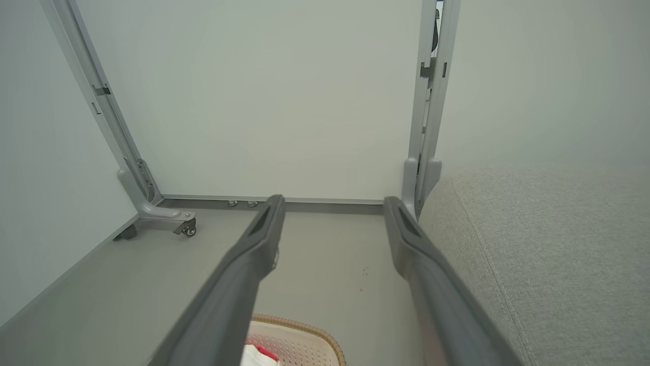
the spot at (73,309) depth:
650 millimeters
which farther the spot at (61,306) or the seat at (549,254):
The spot at (61,306)
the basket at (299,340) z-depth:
431 millimeters
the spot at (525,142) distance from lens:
679 millimeters
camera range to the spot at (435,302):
65 millimeters
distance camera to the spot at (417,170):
773 millimeters
